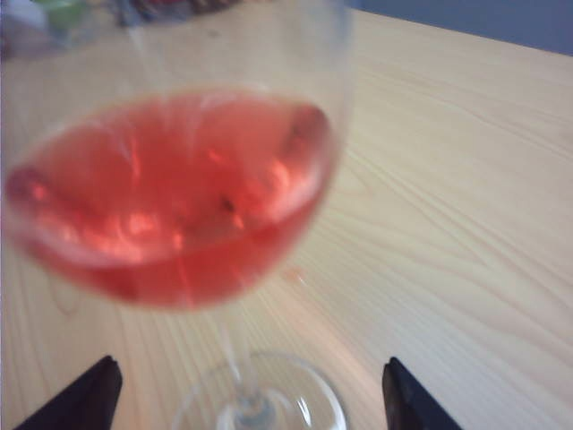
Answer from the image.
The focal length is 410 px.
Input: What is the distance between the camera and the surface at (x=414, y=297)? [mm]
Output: 224 millimetres
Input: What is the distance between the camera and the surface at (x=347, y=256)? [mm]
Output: 253 millimetres
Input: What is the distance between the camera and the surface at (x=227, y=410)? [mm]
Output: 181 millimetres
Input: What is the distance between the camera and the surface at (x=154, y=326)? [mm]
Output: 222 millimetres
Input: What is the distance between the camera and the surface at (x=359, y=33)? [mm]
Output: 658 millimetres
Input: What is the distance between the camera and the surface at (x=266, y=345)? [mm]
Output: 207 millimetres
